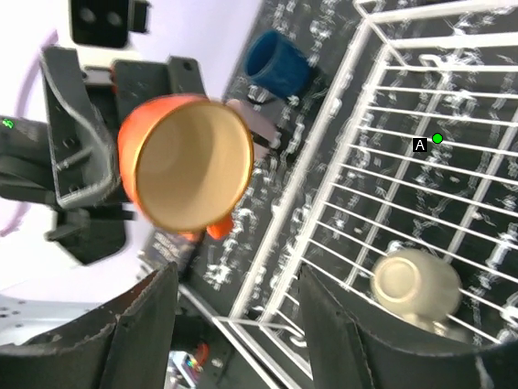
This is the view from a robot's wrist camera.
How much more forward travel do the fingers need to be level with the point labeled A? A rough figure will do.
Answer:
266 mm
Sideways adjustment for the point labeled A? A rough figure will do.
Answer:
Right 238 mm
